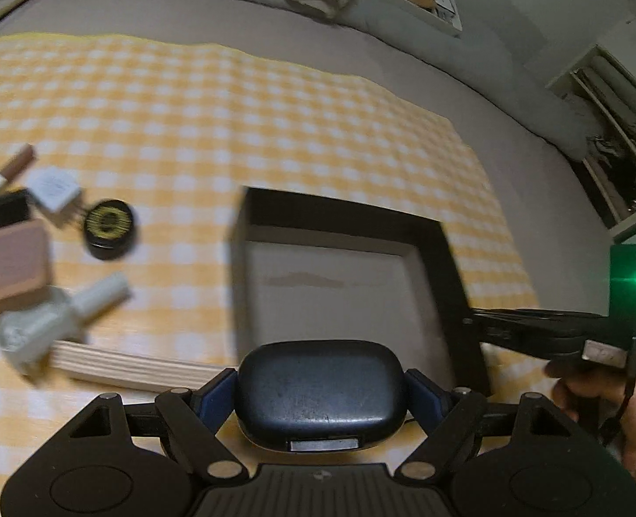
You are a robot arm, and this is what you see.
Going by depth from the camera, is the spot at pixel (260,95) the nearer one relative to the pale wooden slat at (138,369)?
Nope
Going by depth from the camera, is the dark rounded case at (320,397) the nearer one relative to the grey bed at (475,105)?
Yep
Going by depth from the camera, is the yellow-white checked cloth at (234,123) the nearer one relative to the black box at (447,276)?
Nope
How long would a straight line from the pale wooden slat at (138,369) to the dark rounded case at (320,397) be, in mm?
It comes to 121 millimetres.
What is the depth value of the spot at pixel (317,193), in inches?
14.0 inches.
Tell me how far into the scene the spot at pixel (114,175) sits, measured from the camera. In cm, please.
About 25.8 centimetres from the camera.
